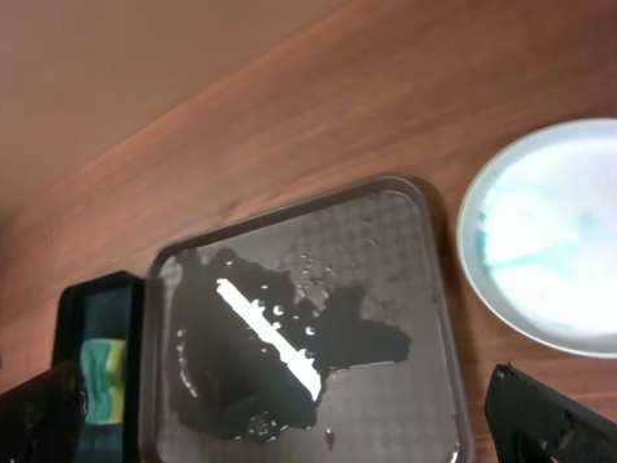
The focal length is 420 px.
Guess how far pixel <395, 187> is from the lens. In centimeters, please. 44.1 cm.
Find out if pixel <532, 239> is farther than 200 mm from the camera Yes.
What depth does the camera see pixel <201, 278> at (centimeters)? 55.2 cm.
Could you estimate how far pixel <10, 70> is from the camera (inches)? 22.0 in.
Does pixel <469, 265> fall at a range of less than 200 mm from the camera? No.
